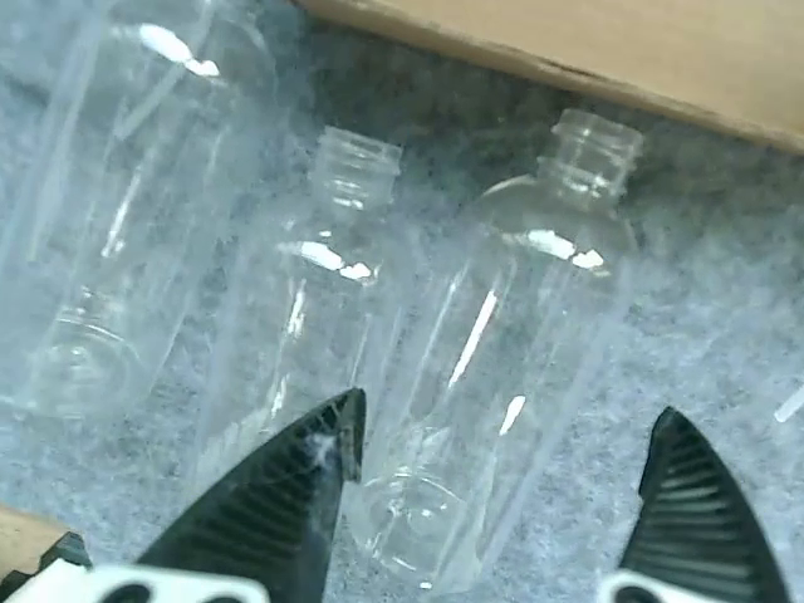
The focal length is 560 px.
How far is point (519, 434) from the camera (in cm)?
16.1
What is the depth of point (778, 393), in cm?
15.1
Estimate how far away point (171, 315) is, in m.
0.160
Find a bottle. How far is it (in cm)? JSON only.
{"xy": [506, 351], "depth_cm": 15.5}
